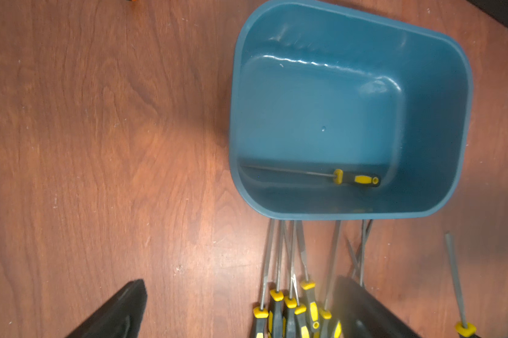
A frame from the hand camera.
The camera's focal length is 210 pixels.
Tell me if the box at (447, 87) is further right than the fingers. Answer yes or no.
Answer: yes
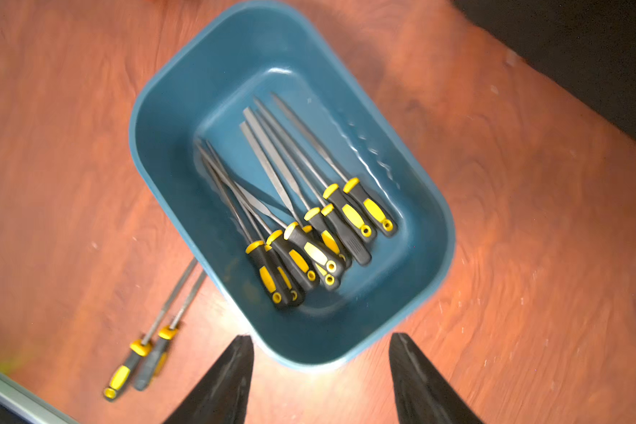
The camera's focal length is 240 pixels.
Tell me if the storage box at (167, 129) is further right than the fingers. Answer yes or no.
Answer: no
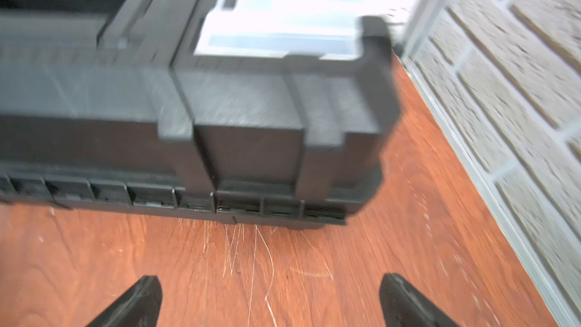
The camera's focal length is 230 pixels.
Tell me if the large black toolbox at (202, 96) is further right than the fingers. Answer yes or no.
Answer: no
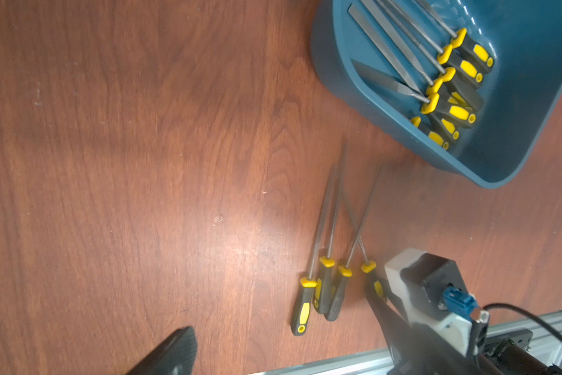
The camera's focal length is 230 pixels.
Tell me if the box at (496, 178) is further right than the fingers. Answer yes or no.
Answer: yes
